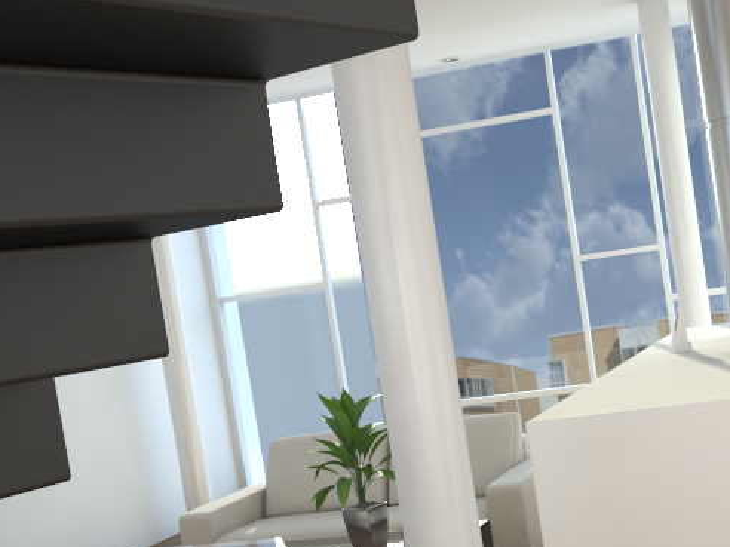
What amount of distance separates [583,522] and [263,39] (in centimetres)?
192

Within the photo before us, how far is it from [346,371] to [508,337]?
1.05 m

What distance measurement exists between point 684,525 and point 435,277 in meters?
0.97

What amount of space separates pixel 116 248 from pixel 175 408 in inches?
220

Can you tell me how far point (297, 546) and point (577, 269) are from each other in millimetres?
3089

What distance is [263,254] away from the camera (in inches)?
324

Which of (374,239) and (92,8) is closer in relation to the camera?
(92,8)

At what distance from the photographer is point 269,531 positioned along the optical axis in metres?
5.75

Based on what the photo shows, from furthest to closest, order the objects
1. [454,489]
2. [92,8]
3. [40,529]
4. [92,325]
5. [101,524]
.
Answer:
[101,524], [40,529], [454,489], [92,325], [92,8]

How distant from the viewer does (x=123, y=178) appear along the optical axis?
151cm

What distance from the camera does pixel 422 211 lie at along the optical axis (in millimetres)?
2470

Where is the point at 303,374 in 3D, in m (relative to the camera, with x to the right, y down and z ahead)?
(-0.38, 0.63, 8.18)

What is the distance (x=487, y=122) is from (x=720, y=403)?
16.0ft

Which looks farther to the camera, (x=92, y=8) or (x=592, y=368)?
(x=592, y=368)

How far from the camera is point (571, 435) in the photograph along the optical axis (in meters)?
3.06

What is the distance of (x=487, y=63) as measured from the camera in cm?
768

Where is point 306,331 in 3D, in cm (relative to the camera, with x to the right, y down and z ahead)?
(-36, 36, 816)

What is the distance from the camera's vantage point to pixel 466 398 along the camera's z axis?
7.81 meters

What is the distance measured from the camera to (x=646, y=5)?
248 inches

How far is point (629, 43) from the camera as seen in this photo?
738 centimetres

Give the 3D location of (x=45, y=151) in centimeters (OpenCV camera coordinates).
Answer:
(-33, -13, 143)

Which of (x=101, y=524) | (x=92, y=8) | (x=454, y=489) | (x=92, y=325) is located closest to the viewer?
(x=92, y=8)

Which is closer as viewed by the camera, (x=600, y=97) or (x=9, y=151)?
(x=9, y=151)
